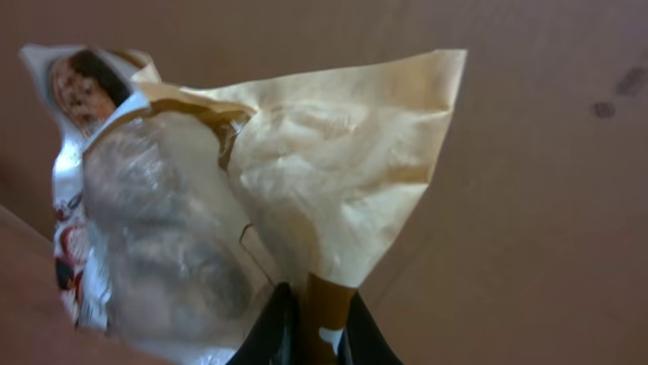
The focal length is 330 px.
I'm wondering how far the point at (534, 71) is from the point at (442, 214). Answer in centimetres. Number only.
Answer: 14.4
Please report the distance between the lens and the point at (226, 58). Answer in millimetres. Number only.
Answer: 327
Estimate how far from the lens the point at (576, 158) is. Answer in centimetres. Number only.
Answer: 26.9
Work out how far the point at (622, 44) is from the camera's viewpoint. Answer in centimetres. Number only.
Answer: 23.3
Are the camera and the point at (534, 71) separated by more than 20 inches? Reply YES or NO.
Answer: NO
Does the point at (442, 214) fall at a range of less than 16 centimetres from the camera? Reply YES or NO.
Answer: NO
